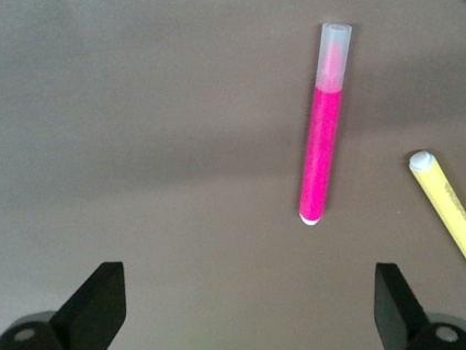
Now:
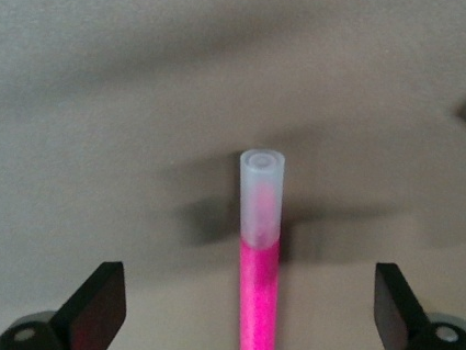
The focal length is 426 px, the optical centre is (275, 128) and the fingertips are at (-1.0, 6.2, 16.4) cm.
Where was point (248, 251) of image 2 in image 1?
[320, 93]
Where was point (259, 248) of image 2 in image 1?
[328, 91]
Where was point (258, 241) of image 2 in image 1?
[328, 86]
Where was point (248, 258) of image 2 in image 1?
[320, 98]
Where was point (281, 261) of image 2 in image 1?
[339, 111]
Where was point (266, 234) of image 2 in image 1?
[335, 81]
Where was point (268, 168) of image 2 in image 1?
[341, 30]
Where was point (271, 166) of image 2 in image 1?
[343, 29]
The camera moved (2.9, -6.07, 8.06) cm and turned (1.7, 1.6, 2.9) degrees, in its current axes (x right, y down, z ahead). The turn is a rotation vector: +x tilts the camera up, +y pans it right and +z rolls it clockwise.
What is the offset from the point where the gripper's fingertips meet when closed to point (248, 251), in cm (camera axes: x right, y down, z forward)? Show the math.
Match in image 1: (320, 93)
Lens distortion: small
With the camera's turn undone = (320, 93) rotated by (-1.7, -1.6, -2.9) degrees = (306, 104)
Shift in y = 104 − 251 = -147 px
Pixels from centre = 104 − 128 = -24 px
Depth = (focal length × move down − pixels from centre × move ahead) ÷ shift = (426 × (-6.07) − (-24) × 8.06) ÷ (-147) = (-2585.82 − (-193.44)) ÷ (-147) = -2392.38 ÷ (-147) = 16.3 cm
Right of the camera = (x − centre x) × depth ÷ focal length = (248 − 275) × 16.3 ÷ 426 = -1.0 cm
Down from the camera = (y − centre y) × depth ÷ focal length = (251 − 128) × 16.3 ÷ 426 = 4.7 cm
From the fingertips = (right, down, depth) − fingertips = (-1.0, 4.7, 16.3) − (-1.0, 6.2, 16.4) = (0.0, -1.5, -0.1) cm
Between the fingers? maybe
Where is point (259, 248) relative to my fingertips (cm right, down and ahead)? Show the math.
Match in image 1: (328, 91)
Lens distortion: small
With the camera's turn undone = (328, 91) rotated by (-1.7, -1.6, -2.9) degrees = (314, 101)
Shift in y = 101 − 248 = -147 px
Pixels from centre = 101 − 128 = -27 px
Depth = (focal length × move down − pixels from centre × move ahead) ÷ shift = (426 × (-6.07) − (-27) × 8.06) ÷ (-147) = (-2585.82 − (-217.62)) ÷ (-147) = -2368.2 ÷ (-147) = 16.1 cm
Right of the camera = (x − centre x) × depth ÷ focal length = (259 − 275) × 16.1 ÷ 426 = -0.6 cm
Down from the camera = (y − centre y) × depth ÷ focal length = (248 − 128) × 16.1 ÷ 426 = 4.5 cm
From the fingertips = (right, down, depth) − fingertips = (-0.6, 4.5, 16.1) − (-1.0, 6.2, 16.4) = (0.4, -1.7, -0.3) cm
Between the fingers? maybe
